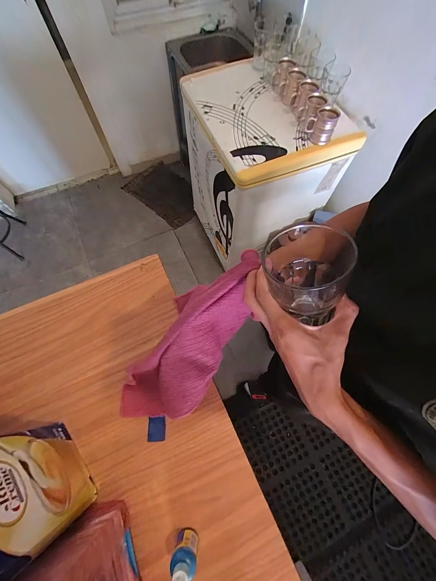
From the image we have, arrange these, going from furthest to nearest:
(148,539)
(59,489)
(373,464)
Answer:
(148,539)
(59,489)
(373,464)

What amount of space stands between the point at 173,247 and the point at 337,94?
114.9 cm

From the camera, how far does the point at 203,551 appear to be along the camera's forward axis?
0.315 meters

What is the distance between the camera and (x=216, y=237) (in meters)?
1.404

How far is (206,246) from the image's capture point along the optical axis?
1633 millimetres

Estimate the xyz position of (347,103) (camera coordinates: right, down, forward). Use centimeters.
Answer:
(47.0, -67.7, 87.3)

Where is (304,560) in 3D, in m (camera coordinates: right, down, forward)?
(0.367, 1.150, 1.024)

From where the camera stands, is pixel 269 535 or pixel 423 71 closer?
pixel 269 535

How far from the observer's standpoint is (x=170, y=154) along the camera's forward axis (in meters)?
1.975

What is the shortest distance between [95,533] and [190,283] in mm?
1257

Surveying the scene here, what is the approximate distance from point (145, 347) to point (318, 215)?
43.84 inches

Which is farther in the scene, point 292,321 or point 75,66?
point 75,66

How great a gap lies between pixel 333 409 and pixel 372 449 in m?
0.051

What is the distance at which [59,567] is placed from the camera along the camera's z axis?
0.216m

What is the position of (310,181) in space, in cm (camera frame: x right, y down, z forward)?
(37.2, -43.8, 97.0)

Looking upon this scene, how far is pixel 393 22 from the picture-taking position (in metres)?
0.765

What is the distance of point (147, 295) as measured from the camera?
453mm

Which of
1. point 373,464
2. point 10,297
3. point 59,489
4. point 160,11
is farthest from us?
point 10,297

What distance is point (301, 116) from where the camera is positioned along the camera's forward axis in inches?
33.33

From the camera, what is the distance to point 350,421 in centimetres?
24.8

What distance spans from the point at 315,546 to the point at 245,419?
576 millimetres

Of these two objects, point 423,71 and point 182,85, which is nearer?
point 423,71

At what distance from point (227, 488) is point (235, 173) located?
2.719ft
